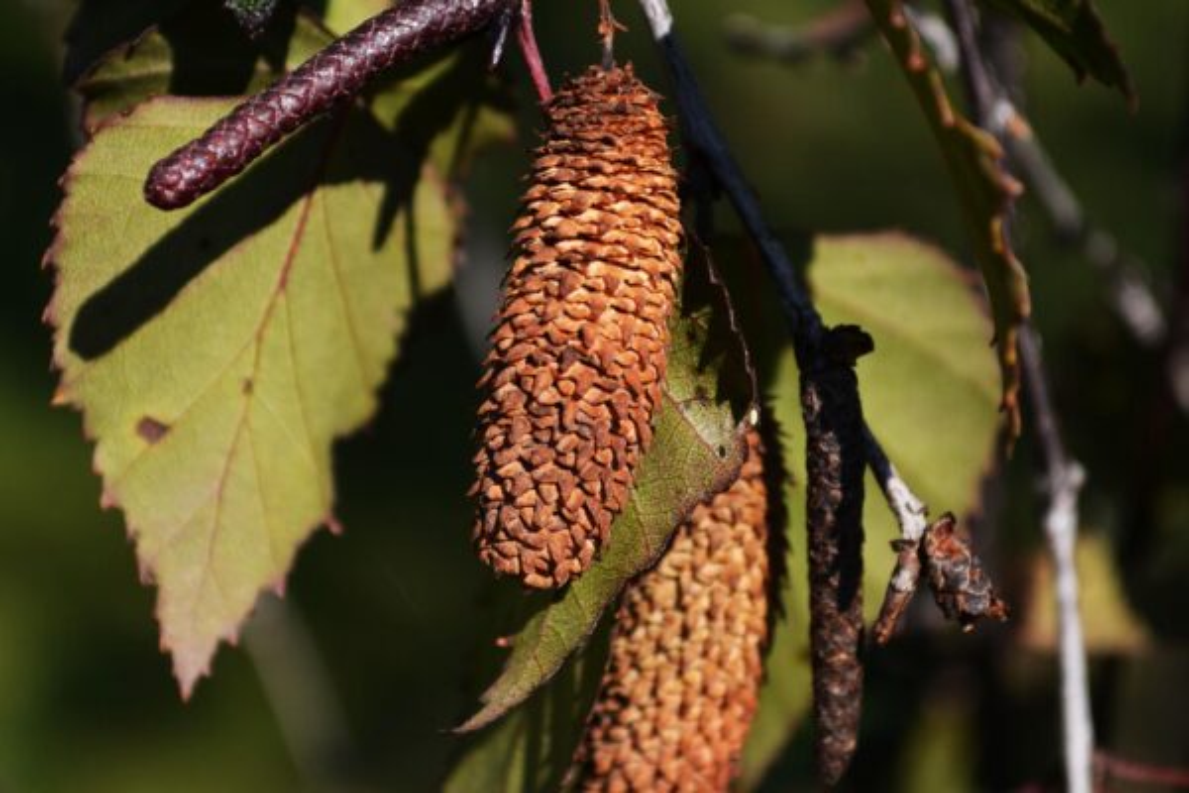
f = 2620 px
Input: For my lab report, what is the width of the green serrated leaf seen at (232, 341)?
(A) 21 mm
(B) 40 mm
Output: A
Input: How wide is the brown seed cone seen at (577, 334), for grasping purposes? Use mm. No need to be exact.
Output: 9 mm
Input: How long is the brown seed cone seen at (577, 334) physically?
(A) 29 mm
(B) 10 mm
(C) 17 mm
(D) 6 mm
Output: A
